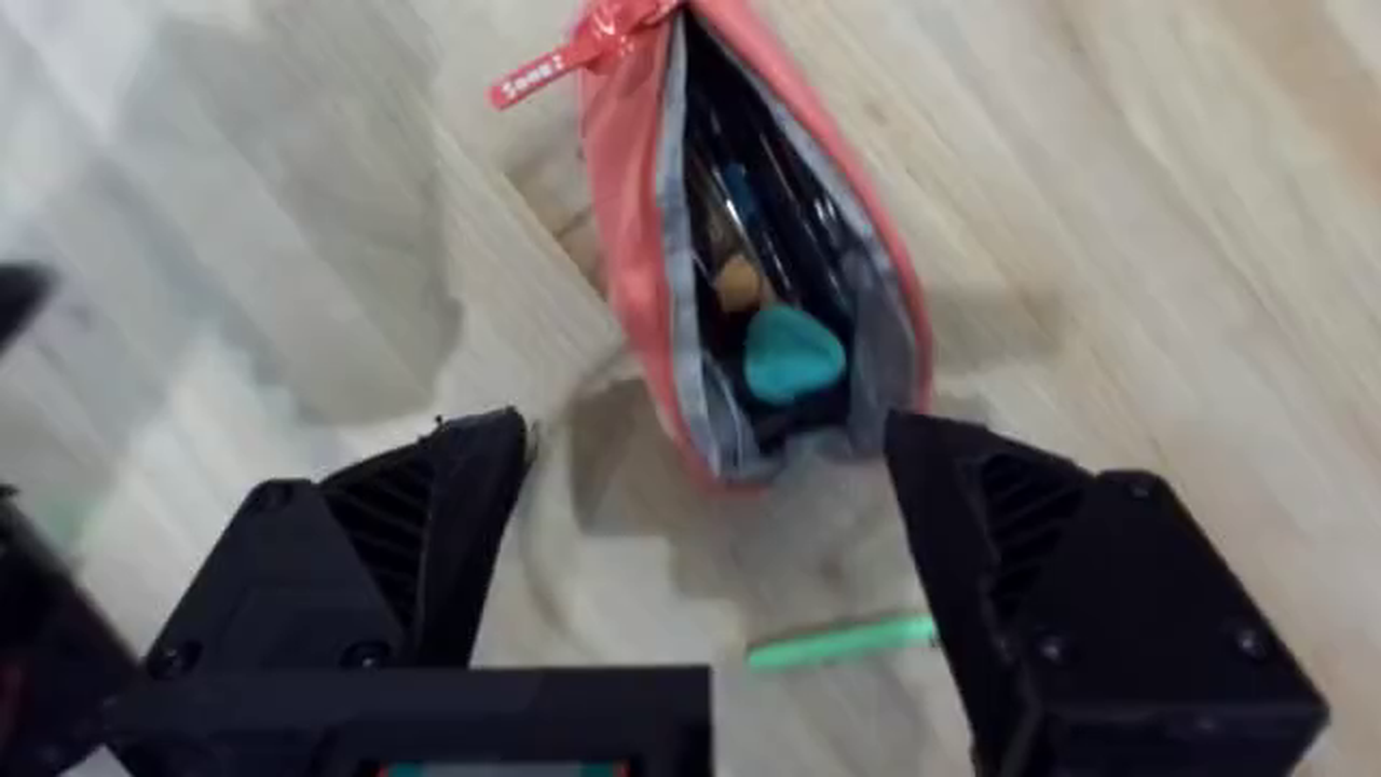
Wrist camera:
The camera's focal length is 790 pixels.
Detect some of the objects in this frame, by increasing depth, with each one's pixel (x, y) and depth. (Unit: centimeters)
- coral pencil case: [769, 303], 32.4 cm
- green pen: [892, 633], 35.4 cm

